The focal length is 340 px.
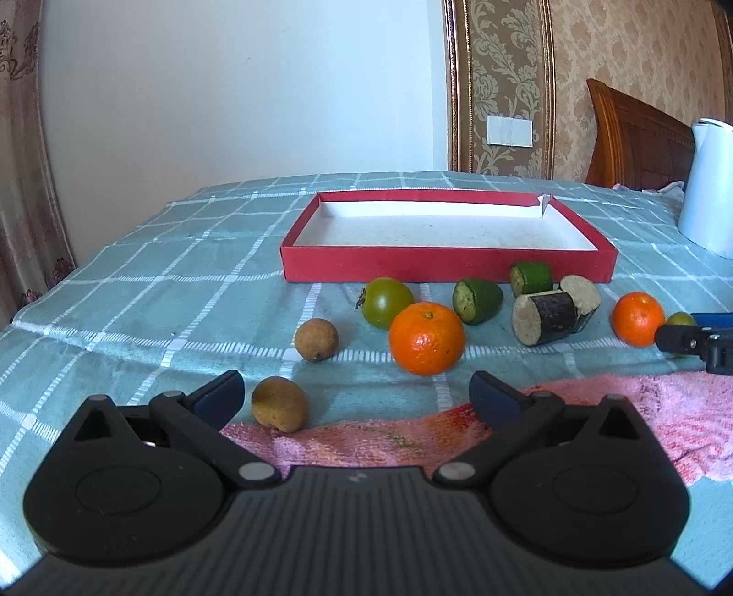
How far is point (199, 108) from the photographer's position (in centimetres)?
77.6

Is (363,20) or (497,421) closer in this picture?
(497,421)

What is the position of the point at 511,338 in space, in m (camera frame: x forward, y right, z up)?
(0.218, 0.106, -0.033)

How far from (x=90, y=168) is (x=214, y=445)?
3.657ft

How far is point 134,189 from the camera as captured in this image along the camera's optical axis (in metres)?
0.831

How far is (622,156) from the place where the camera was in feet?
2.976

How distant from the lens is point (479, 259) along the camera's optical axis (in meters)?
0.264

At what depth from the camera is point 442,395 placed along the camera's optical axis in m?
0.175

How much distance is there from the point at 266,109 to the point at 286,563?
980 millimetres

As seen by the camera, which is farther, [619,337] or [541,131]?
[541,131]

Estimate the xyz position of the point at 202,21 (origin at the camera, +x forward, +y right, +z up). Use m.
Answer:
(0.653, -0.428, 0.743)

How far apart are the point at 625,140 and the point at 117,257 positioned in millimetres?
1530

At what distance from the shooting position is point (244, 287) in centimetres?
29.7

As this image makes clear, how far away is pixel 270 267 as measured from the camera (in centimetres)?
33.2

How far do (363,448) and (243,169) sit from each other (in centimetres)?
91.7

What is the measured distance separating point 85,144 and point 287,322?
1014 mm

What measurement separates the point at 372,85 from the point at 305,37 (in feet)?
0.781

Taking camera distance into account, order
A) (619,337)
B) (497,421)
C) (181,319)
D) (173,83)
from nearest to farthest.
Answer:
(497,421), (619,337), (181,319), (173,83)

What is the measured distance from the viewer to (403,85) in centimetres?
85.9

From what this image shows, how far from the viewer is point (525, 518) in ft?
0.141

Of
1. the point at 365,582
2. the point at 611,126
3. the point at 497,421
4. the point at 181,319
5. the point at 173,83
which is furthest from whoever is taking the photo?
the point at 611,126

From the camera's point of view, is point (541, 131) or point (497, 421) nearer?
point (497, 421)

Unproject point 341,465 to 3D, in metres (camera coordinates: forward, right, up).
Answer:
(0.125, -0.006, -0.070)
